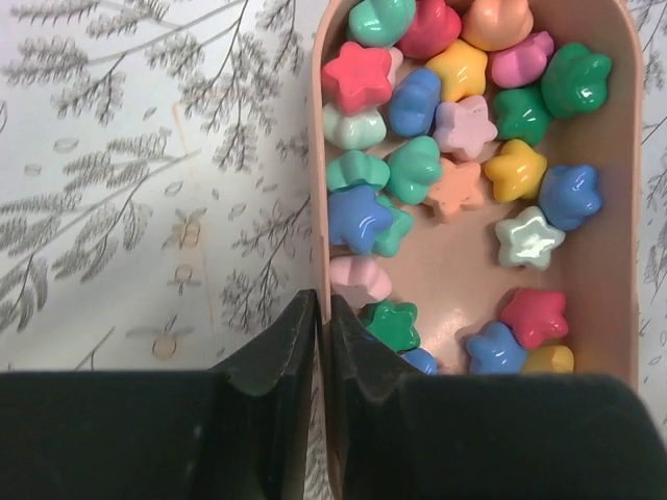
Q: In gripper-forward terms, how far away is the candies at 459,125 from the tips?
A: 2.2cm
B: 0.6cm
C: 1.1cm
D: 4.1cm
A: D
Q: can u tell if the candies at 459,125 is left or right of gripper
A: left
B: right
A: B
